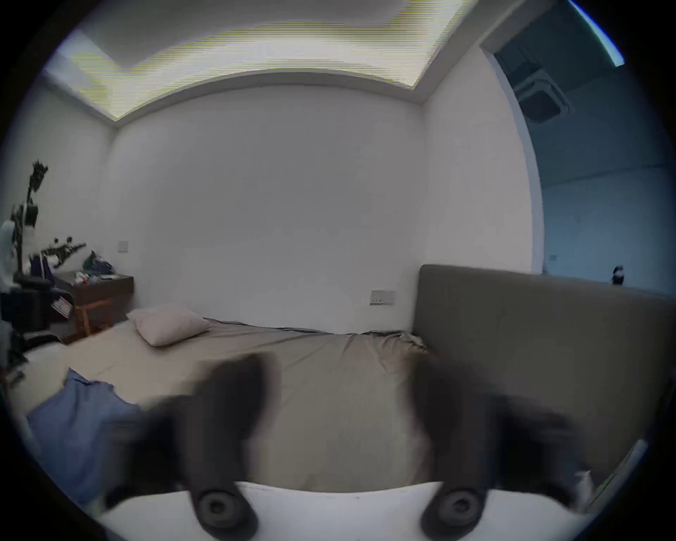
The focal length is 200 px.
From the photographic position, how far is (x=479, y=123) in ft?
2.33

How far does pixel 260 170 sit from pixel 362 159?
0.69m

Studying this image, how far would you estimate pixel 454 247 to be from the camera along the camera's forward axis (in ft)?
3.42

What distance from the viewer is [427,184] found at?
1.29 meters

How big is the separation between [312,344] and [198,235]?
3.462 ft

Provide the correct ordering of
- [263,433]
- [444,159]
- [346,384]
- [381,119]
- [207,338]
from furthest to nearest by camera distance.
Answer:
[381,119] > [444,159] > [207,338] > [346,384] > [263,433]

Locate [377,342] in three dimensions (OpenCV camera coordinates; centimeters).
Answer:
(24.5, 44.5, 117.6)

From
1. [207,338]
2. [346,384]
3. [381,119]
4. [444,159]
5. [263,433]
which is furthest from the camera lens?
[381,119]

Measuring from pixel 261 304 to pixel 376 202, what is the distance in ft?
3.32

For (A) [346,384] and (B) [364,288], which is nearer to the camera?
(A) [346,384]

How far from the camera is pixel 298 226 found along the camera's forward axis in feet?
4.03

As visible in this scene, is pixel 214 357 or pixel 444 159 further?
pixel 444 159

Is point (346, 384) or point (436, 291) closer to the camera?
point (346, 384)

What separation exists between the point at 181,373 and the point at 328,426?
1.998 feet

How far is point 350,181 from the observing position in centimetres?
123.9

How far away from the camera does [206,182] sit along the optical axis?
3.703 feet

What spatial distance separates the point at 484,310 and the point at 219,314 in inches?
60.36

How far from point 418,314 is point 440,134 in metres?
1.29

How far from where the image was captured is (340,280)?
1286 mm

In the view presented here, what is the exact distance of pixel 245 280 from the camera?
1.22m

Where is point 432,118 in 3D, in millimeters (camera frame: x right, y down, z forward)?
(730, -1179, 1148)

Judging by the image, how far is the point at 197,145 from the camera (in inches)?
42.81

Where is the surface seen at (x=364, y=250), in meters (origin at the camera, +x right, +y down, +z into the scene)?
(0.175, -0.134, 1.286)
